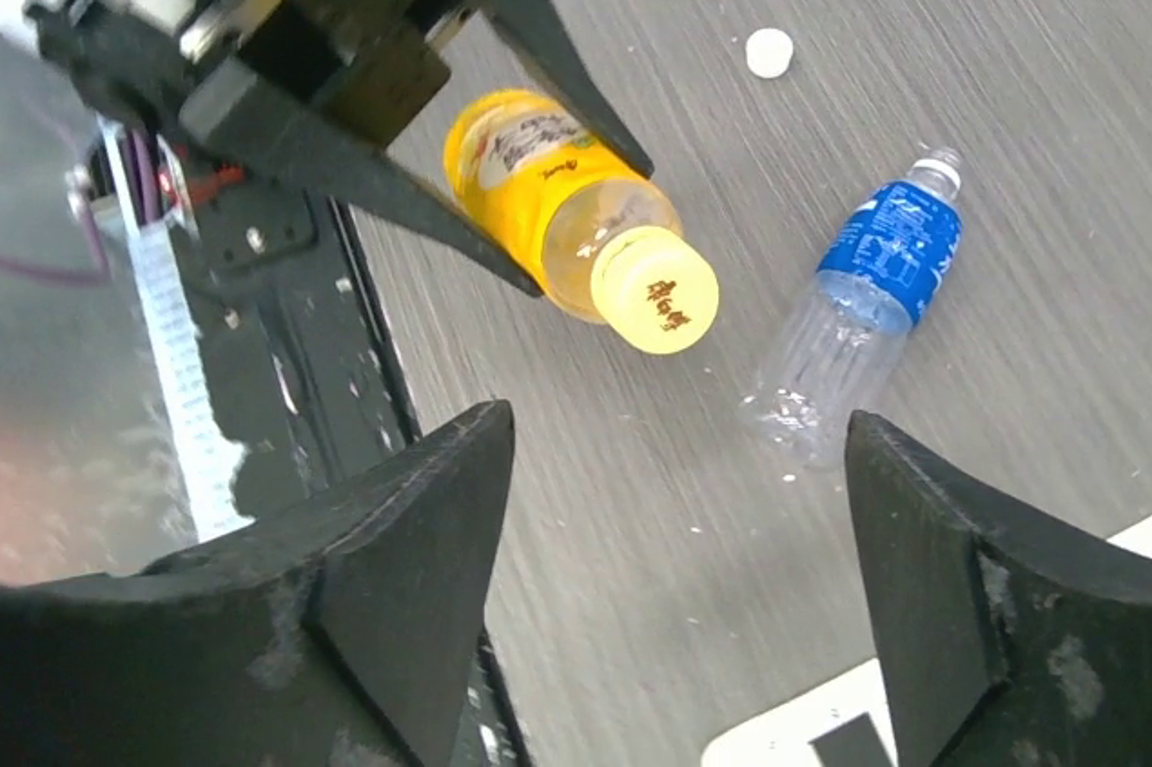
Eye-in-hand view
(1) Does the small white cap at (768, 46) miss out on being the more distant of it and the yellow juice bottle at (581, 218) from the lens?
a) yes b) no
Solution: b
(2) To correct an aim that landed on the yellow juice bottle at (581, 218) when the small white cap at (768, 46) was the target, which way in the image should it move, right or left?
a) right b) left
Solution: a
(3) If this photo were flipped horizontally, which side of the yellow juice bottle at (581, 218) would the small white cap at (768, 46) appear on, right or left?
a) right b) left
Solution: b
(4) Towing the small white cap at (768, 46) and the yellow cap at (650, 276) away from the lens together, is the small white cap at (768, 46) the trailing one?
a) yes b) no
Solution: b
